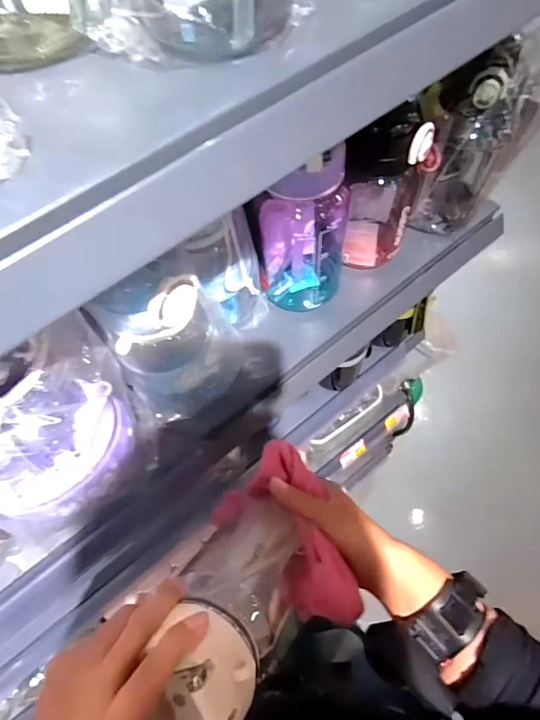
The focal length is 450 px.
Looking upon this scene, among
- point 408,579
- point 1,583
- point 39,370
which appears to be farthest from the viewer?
point 1,583

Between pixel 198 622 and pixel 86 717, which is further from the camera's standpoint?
pixel 198 622

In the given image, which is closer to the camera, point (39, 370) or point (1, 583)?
point (39, 370)

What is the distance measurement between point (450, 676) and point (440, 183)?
46.8 centimetres

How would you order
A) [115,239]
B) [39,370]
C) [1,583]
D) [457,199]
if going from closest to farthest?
[115,239], [39,370], [1,583], [457,199]

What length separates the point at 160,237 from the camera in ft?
0.637

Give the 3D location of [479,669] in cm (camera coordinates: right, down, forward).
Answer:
(15.0, 22.1, 31.9)

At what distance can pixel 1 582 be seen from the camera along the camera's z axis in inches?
15.29

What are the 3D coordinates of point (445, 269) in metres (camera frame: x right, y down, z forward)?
(0.211, -0.109, 0.538)

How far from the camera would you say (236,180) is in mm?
202

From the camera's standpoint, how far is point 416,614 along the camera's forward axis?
340mm

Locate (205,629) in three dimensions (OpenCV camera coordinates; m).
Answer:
(-0.033, 0.139, 0.229)

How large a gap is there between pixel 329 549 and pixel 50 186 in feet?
1.020

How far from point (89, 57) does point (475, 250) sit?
0.475 m

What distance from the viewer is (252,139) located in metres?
0.197

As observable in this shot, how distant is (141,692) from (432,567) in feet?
0.789

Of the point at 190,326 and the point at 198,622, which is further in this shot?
the point at 190,326

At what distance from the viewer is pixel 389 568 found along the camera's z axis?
1.143ft

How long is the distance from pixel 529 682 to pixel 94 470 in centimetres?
34.8

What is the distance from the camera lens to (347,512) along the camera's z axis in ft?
1.195

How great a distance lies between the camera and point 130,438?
14.72 inches

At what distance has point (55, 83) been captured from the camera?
21.1 cm

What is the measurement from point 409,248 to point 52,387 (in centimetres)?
43.5
